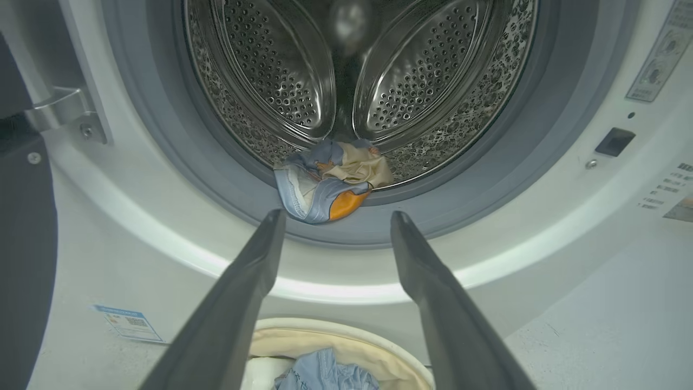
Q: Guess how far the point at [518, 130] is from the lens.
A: 228 mm.
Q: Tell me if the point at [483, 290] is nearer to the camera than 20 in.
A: Yes.
